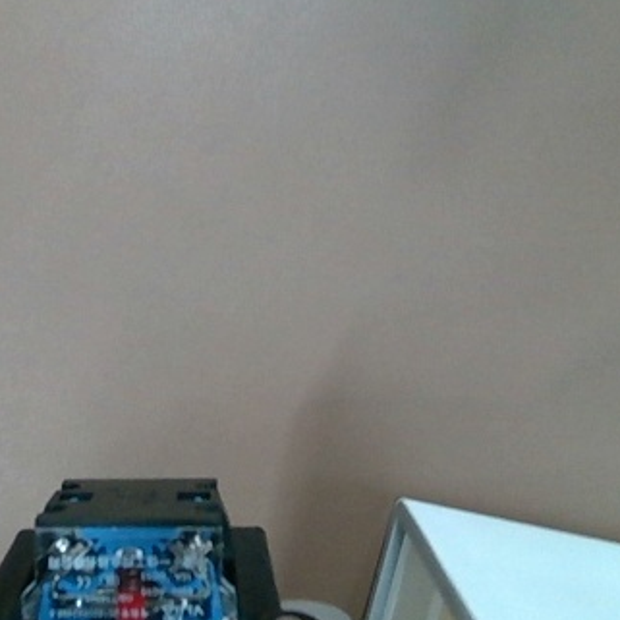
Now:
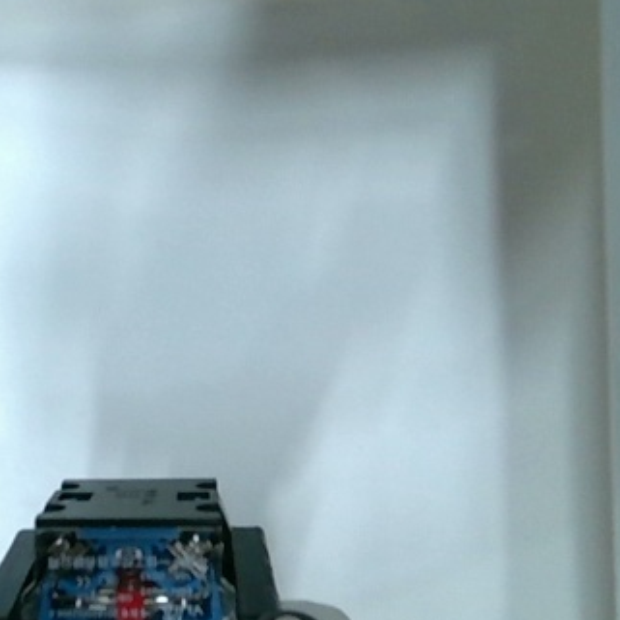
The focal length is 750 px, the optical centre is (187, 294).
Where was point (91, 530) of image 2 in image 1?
moved
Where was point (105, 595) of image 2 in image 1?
moved
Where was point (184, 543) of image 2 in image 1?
moved
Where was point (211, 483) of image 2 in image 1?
on the gripper
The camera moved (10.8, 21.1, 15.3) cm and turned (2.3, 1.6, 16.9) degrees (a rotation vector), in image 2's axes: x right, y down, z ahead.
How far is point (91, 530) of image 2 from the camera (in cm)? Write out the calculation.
In image 1: it moved, so can't triangulate
Depth by eye ~ 13.7 cm
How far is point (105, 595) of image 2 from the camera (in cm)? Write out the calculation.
In image 1: it moved, so can't triangulate
Depth by eye ~ 13.5 cm
